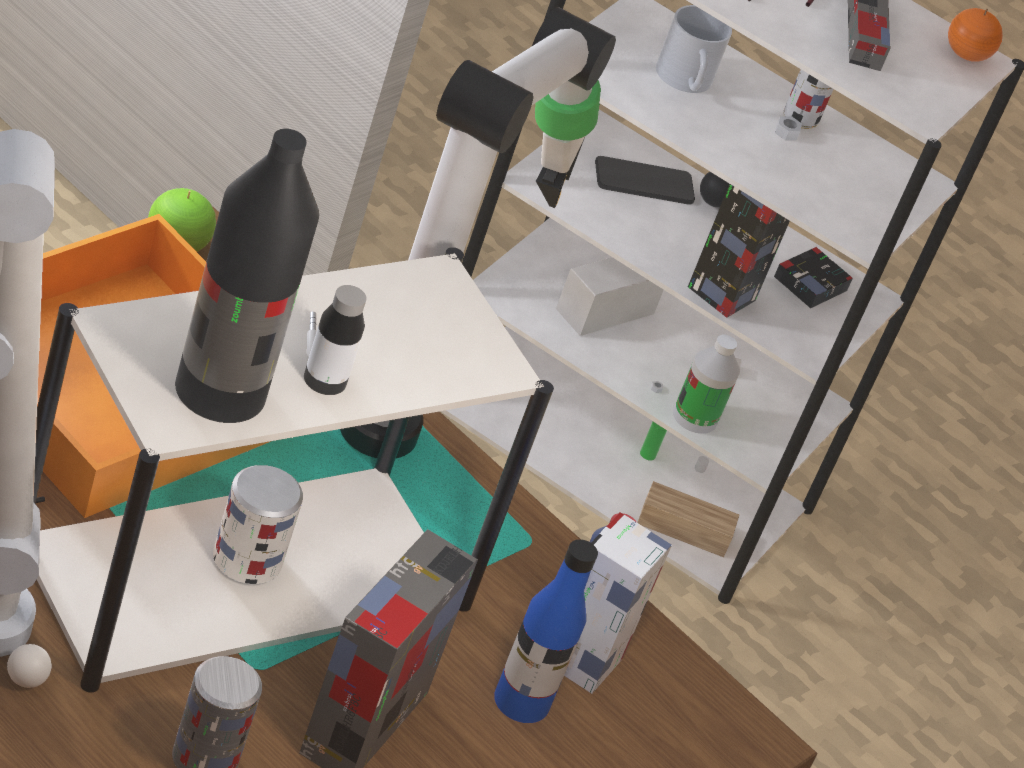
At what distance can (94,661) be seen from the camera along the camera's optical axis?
2899 mm

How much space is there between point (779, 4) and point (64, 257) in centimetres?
114.2

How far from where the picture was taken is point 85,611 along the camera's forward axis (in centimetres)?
299.3

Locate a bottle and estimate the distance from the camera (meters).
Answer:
(547,639), 2.971 meters

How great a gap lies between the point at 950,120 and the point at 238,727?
1.486m

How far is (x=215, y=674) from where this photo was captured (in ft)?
9.278

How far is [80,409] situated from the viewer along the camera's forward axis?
3.210m

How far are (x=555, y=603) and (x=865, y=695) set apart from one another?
4.802 ft

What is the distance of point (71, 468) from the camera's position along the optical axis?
3.087m

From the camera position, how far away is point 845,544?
454.6 cm

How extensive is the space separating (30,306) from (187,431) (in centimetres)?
20.7

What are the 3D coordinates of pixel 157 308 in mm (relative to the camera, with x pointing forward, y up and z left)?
(2873, 73, 344)

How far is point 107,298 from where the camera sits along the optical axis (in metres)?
3.350

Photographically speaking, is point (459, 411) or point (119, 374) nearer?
point (119, 374)

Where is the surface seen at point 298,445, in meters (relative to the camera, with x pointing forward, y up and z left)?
(3.264, -0.068, 0.236)

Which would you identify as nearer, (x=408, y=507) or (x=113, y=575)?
(x=113, y=575)

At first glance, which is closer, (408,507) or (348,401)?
(348,401)

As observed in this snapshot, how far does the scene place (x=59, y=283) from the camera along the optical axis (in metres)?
3.319
